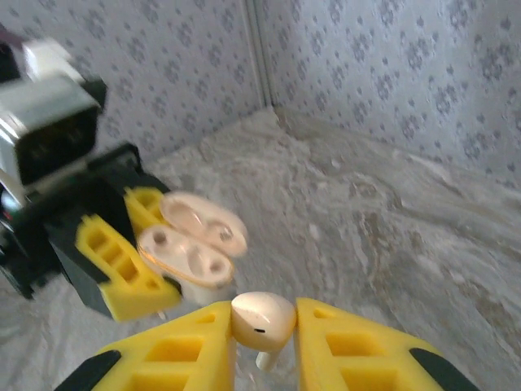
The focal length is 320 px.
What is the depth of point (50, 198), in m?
0.173
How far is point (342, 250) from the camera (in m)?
0.433
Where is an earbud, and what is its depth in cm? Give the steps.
Position in the image: (263, 315)
Edge pixels: (232, 310), (286, 341)
Apparent span = sqrt((286 - 232)**2 + (341 - 310)**2) = 62 px
True span ~ 1.6 cm
Distance from the camera = focal length * true span / apparent span = 320 * 1.6 / 62 = 8.3 cm
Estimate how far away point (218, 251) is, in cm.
16.4
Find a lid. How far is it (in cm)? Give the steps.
Position in the image: (190, 213)
Edge pixels: (161, 200), (246, 241)
Apparent span = sqrt((246 - 161)**2 + (241 - 200)**2) = 94 px
True span ~ 5.2 cm
Distance from the camera = focal length * true span / apparent span = 320 * 5.2 / 94 = 17.7 cm
